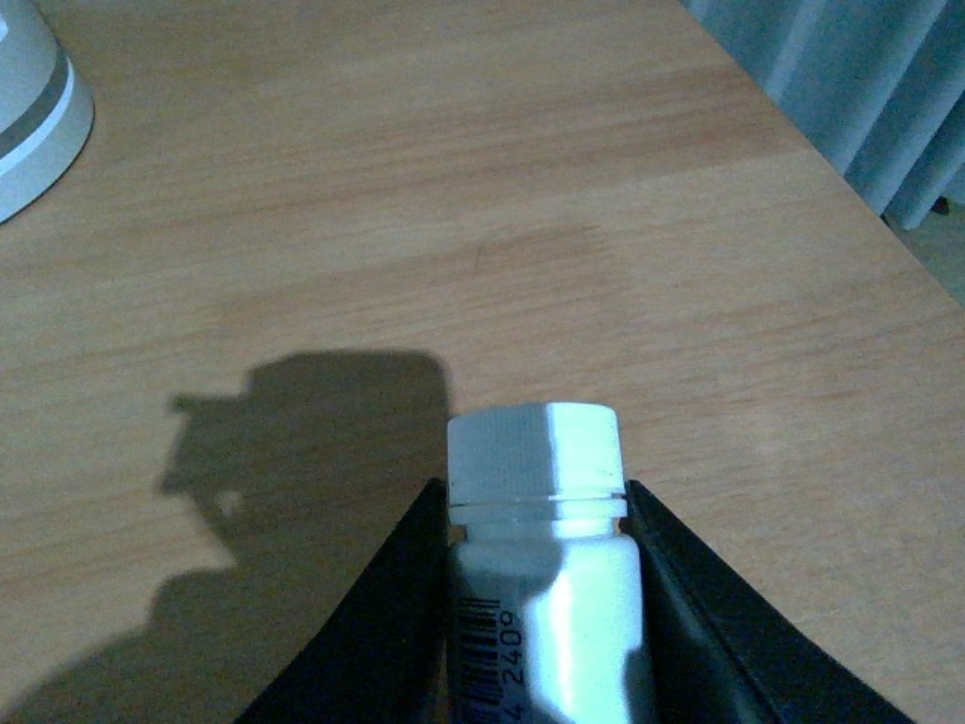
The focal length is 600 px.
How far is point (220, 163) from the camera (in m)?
0.214
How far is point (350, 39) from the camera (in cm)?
26.4
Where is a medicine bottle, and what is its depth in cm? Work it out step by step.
Pixel: (545, 641)
Endpoints: (448, 573), (638, 559)
Span in the image = √((638 − 448)² + (573 − 559)²) = 191 px
True span ≈ 2.6 cm
Distance = focal length × true span / span in the image = 600 × 2.6 / 191 = 8.2 cm
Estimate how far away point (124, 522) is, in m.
0.142
